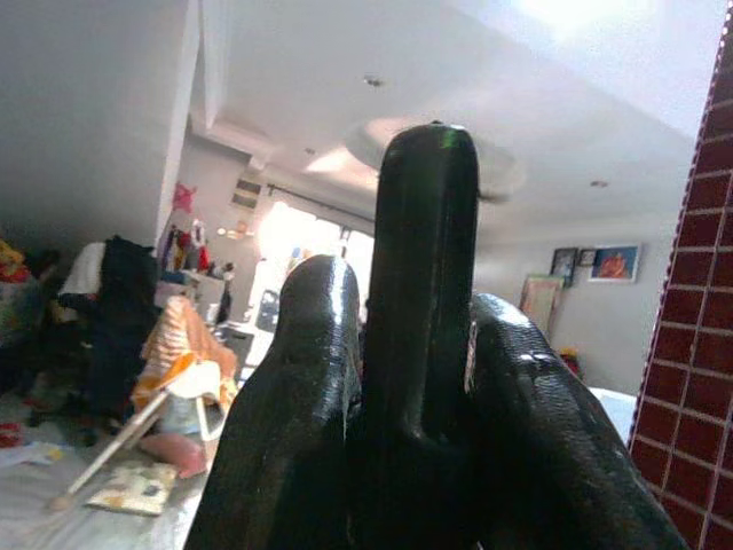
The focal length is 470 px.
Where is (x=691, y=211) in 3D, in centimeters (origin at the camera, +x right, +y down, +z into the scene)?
(41.0, -8.0, 59.9)

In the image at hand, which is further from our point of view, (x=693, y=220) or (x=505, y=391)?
(x=693, y=220)

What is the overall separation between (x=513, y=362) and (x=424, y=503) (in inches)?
0.94

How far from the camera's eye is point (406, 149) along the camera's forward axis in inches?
3.17

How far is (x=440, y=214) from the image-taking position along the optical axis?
0.07 meters

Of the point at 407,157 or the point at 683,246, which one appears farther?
the point at 683,246

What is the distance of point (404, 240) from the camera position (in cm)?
7.6

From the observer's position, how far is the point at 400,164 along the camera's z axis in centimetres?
7.9

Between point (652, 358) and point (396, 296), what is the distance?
627 millimetres

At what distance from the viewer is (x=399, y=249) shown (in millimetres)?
76

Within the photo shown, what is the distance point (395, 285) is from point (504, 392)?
0.074 feet

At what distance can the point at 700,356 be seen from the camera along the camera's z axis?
1.763 ft

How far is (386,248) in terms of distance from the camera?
0.08m

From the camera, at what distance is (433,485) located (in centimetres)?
6.6

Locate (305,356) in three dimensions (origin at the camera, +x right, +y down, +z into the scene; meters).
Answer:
(-0.009, 0.012, 0.067)

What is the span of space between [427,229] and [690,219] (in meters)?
0.66

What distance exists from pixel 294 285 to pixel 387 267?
2.0 centimetres

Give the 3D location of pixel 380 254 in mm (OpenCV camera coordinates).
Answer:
(2, -3, 78)

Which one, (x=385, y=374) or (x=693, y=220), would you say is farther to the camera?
(x=693, y=220)

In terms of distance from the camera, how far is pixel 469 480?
0.07m
